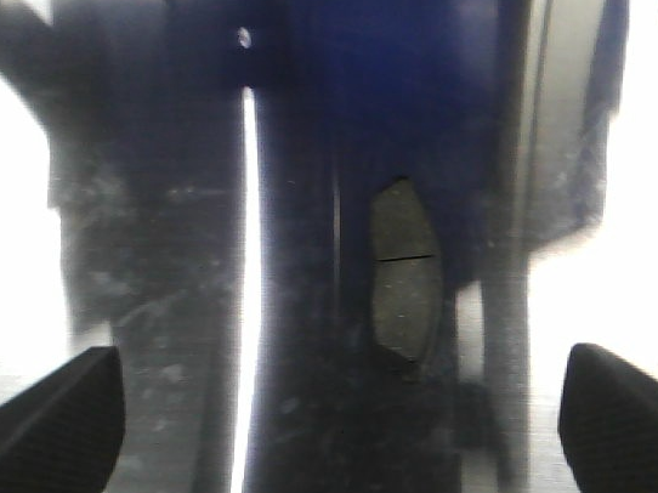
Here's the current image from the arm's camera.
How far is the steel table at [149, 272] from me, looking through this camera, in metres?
0.351
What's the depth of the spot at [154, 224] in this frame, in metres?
0.365
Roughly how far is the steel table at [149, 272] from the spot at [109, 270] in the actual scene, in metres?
0.025
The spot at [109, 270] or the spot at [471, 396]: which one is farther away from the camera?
spot at [109, 270]
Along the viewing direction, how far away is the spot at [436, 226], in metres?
0.335
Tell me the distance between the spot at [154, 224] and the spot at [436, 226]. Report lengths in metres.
0.168
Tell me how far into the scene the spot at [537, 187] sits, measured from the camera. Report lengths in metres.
0.334
